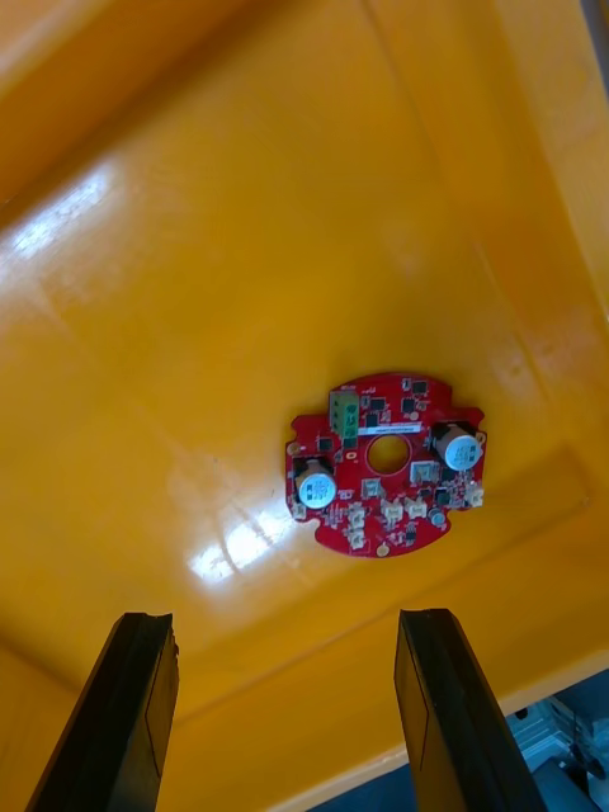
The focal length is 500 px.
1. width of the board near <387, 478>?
9.0 cm
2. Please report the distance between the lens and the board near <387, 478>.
22.4 cm
